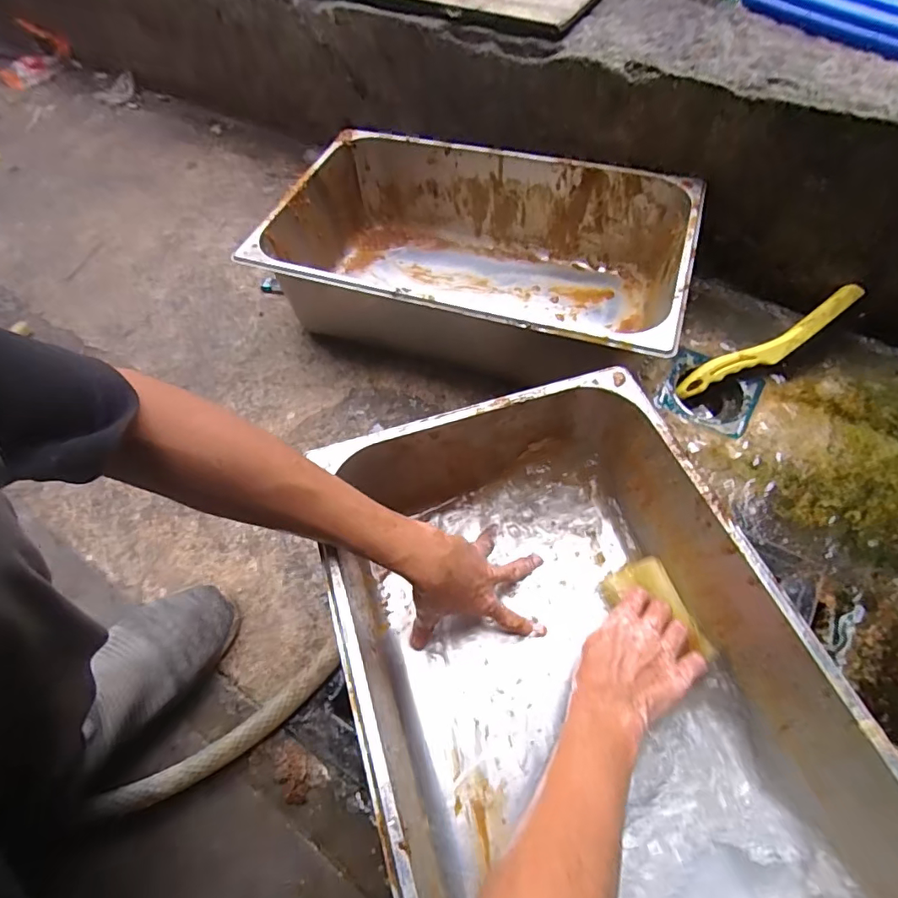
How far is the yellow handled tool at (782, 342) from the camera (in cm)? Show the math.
Edge pixels: (676, 395), (865, 292)
Actual span across the view ~ 27.3 cm
Apparent span = sqrt((865 - 676)**2 + (395 - 292)**2) = 215 px
Focal length ~ 500 px
Distance from the camera = focal length * actual span / apparent span = 500 * 27.3 / 215 = 63.5 cm
